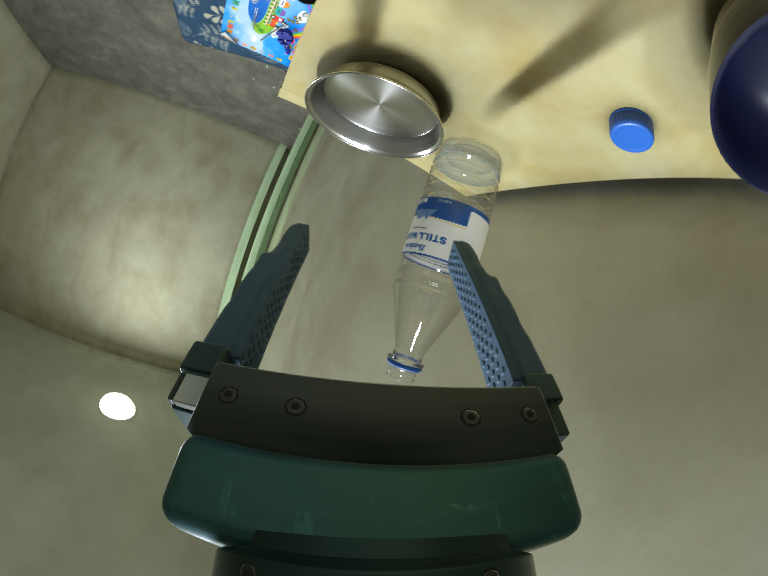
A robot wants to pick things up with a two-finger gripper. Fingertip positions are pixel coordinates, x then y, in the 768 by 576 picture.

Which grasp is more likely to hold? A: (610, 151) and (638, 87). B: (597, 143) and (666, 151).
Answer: A

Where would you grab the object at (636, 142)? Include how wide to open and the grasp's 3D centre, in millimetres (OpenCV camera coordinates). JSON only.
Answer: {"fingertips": [[593, 123], [668, 130]], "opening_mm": 53, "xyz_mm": [152, -100, 118]}

